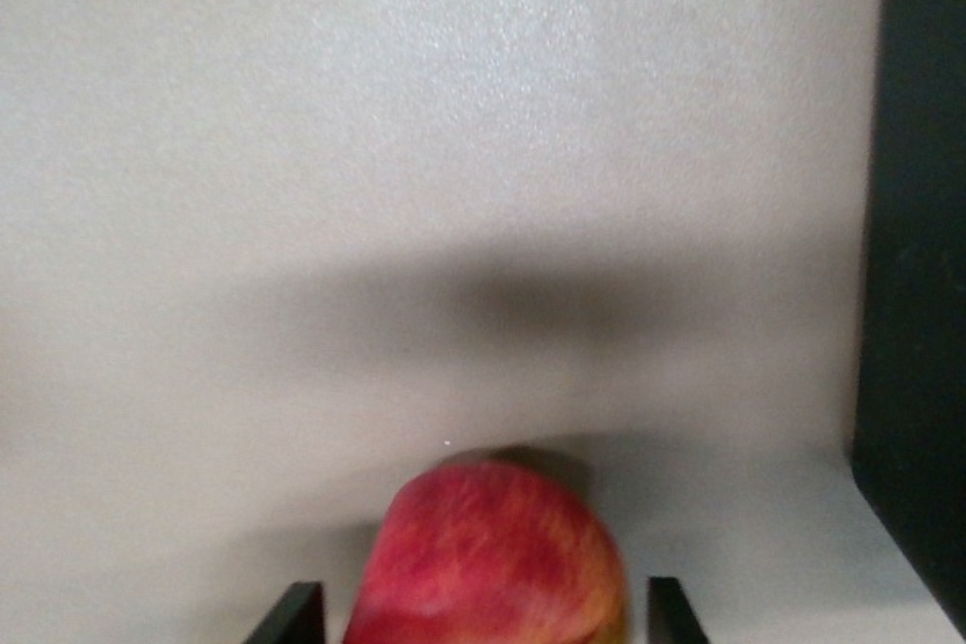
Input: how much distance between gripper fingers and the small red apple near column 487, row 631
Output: ~4 cm
